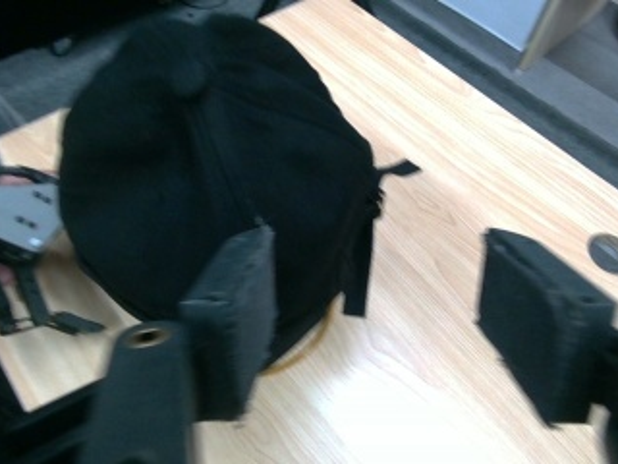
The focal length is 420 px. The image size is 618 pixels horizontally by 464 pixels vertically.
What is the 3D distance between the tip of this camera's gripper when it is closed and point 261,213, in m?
0.081

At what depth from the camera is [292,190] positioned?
0.625 ft

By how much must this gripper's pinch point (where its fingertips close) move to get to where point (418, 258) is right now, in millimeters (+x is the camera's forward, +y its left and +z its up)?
(310, -94, -20)

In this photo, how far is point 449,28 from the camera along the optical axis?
1.541 m

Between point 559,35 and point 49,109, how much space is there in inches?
69.19

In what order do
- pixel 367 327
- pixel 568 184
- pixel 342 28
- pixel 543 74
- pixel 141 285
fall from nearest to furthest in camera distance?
pixel 141 285
pixel 367 327
pixel 568 184
pixel 342 28
pixel 543 74

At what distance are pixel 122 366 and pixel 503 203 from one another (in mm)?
463

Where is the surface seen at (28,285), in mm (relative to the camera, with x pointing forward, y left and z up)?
(348, 221, -42)

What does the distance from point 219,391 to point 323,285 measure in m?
0.147

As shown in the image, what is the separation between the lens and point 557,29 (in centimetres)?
140.4

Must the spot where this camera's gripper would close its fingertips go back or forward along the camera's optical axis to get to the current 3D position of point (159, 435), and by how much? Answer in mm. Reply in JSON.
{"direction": "back", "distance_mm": 59}

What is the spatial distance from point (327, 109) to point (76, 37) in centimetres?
160.8

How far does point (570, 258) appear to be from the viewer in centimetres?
41.9

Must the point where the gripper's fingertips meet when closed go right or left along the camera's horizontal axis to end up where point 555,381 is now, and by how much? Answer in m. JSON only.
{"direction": "right", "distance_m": 0.025}

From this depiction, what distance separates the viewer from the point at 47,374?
14.52 inches

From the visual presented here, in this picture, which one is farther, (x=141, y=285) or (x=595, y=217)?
(x=595, y=217)

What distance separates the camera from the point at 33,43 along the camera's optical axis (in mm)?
1396

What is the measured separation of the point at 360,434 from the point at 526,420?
0.143 metres

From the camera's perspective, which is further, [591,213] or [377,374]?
[591,213]

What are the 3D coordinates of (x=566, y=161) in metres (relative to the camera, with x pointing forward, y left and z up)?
(0.485, -0.313, 0.086)

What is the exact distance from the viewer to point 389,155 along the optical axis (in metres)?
0.488

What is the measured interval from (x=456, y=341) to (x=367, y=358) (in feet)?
0.278

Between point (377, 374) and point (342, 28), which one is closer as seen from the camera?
point (377, 374)

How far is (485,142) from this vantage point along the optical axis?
499mm

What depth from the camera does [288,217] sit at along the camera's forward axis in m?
0.189

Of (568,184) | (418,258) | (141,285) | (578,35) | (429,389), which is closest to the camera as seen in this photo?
(141,285)

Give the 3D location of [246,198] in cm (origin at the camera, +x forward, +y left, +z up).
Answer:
(17.8, 2.6, 1.4)
